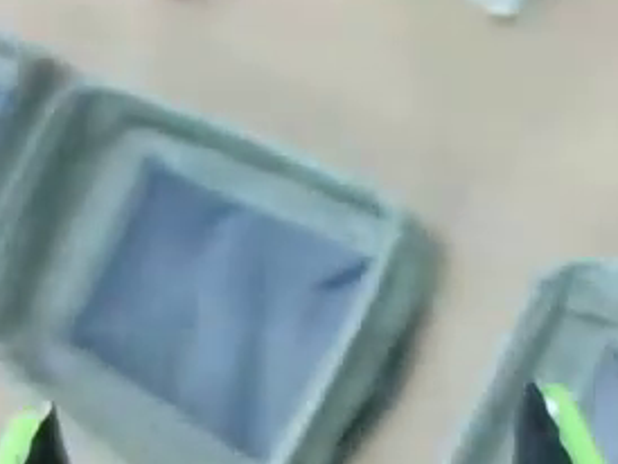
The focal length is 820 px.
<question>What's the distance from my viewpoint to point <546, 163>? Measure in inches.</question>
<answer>Its depth is about 19.8 in.</answer>
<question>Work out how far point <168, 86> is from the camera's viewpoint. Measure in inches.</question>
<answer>Somewhere near 25.8 in.</answer>
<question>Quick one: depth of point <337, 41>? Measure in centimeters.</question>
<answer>Its depth is about 59.8 cm.</answer>
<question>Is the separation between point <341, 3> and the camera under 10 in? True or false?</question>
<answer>False</answer>
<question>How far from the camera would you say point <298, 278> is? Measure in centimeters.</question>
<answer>Roughly 54.6 cm from the viewpoint.</answer>
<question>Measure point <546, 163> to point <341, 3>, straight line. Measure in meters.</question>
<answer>0.208 m</answer>
